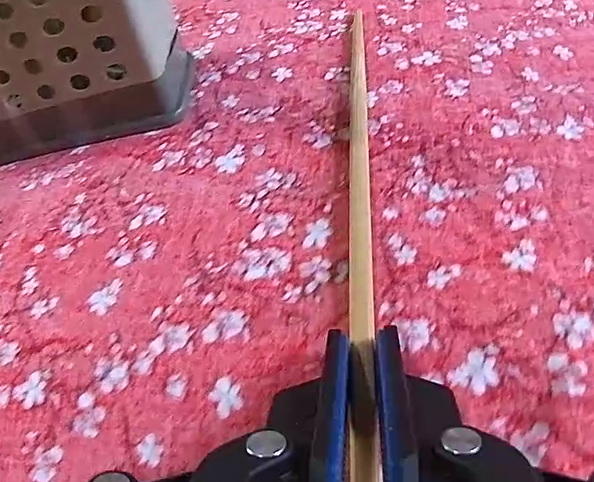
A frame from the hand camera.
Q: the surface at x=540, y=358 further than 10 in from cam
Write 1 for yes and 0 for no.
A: 0
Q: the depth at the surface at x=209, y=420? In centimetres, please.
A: 12.9
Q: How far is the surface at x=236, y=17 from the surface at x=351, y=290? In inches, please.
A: 7.7
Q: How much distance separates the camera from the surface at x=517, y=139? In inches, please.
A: 6.8
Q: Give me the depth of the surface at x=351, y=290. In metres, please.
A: 0.142
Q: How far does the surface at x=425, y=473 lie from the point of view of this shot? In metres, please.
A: 0.072
